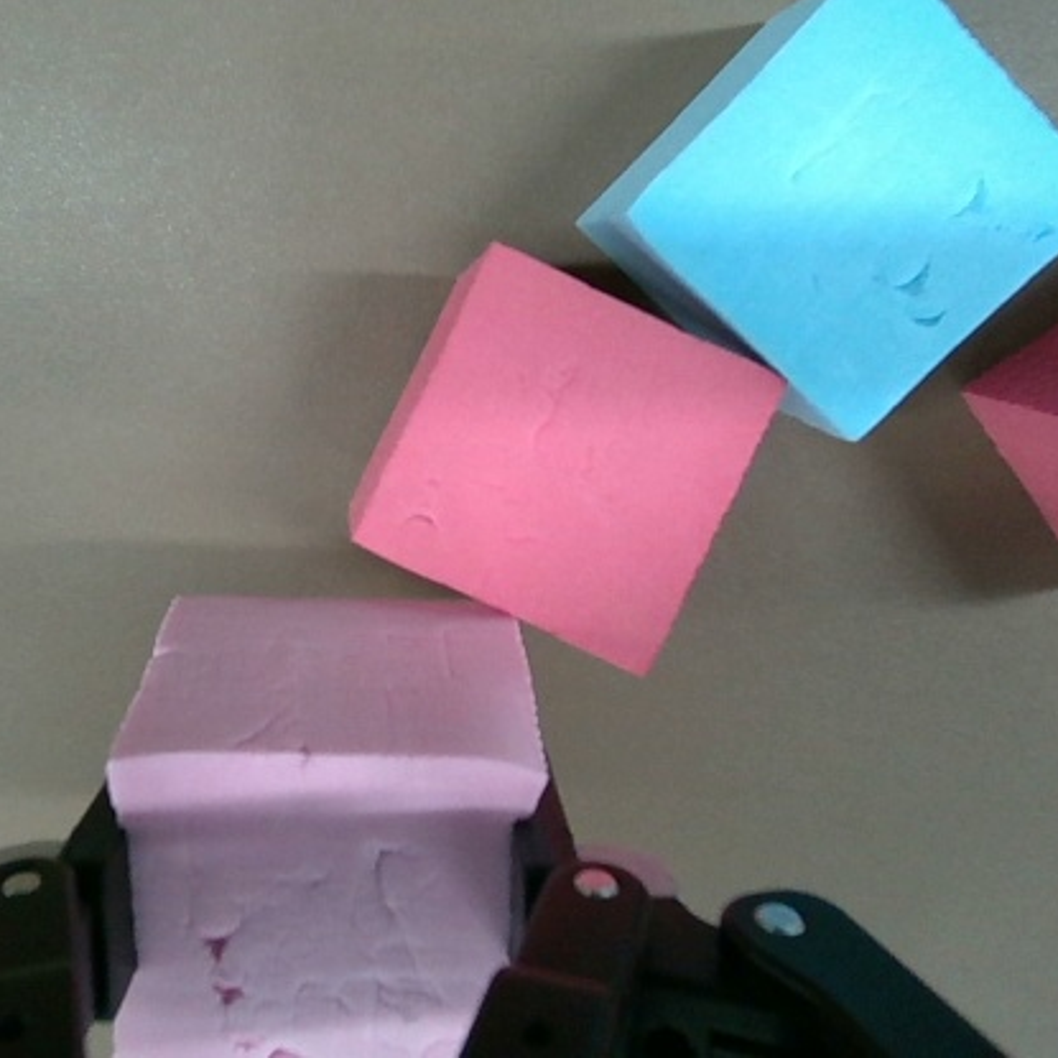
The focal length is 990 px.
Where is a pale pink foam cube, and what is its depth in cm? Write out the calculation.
Position in the image: (327, 763)
Edges: (126, 827), (511, 827)
Span in pixels = 511 - 126 = 385 px
True span ≈ 5.2 cm
Depth = focal length × true span / span in pixels = 990 × 5.2 / 385 = 13.4 cm
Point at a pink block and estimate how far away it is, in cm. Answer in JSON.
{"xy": [559, 460], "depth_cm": 18.1}
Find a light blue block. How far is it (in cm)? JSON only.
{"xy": [860, 189], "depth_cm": 17.0}
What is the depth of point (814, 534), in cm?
24.3
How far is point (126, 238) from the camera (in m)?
0.234
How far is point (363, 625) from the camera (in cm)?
17.1
